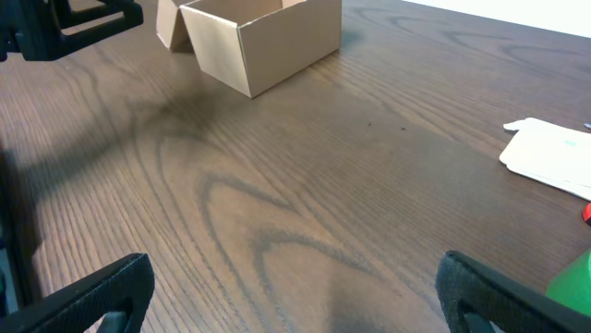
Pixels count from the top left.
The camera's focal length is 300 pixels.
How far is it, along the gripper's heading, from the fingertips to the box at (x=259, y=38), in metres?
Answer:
Around 0.328 m.
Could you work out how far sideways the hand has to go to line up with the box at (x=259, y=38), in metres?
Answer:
Left by 0.043 m.
